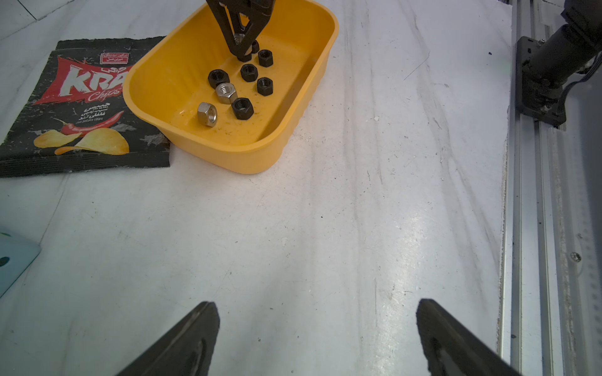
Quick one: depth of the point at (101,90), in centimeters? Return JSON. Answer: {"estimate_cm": 25.6}
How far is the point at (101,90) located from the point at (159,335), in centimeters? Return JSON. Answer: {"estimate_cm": 27.2}
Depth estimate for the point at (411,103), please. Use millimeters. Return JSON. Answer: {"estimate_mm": 311}
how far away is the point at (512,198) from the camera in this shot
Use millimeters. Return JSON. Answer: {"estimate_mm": 267}
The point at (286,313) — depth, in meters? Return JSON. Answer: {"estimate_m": 0.192}
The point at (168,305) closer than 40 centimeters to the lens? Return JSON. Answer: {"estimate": true}
